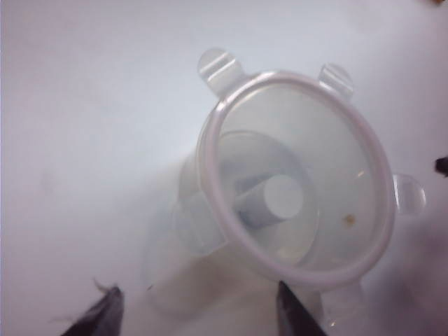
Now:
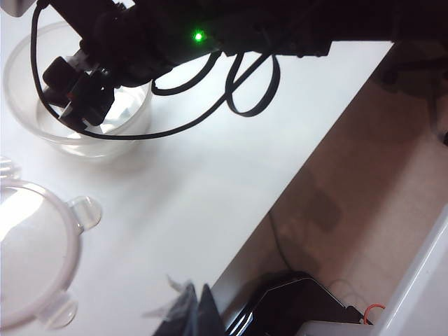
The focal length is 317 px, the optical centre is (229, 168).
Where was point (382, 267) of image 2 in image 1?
out of view
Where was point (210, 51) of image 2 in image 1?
moved
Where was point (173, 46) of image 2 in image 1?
moved
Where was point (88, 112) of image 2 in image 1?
moved
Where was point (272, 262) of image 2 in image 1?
out of view
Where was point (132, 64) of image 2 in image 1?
moved
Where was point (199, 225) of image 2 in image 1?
out of view
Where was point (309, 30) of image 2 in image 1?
moved
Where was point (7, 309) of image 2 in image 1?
out of view
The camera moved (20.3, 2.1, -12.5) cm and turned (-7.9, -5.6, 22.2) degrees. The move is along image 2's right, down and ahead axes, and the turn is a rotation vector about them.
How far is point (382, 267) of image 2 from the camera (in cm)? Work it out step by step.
In image 1: out of view, so can't triangulate
Estimated depth ≈ 121.2 cm
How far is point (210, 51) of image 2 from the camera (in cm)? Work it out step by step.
In image 1: it moved, so can't triangulate
Estimated depth ≈ 23.6 cm
